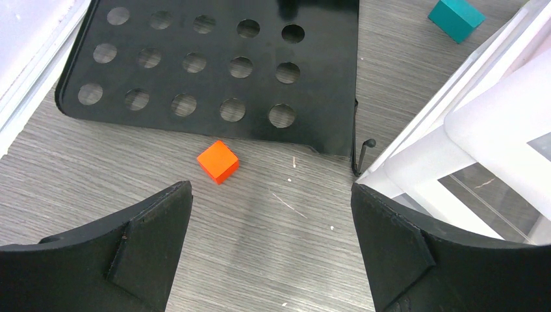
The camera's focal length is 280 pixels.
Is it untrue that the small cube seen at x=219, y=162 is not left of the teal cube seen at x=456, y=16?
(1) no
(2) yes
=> (2) yes
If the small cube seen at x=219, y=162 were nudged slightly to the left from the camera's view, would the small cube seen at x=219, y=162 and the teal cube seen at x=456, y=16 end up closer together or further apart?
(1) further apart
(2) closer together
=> (1) further apart
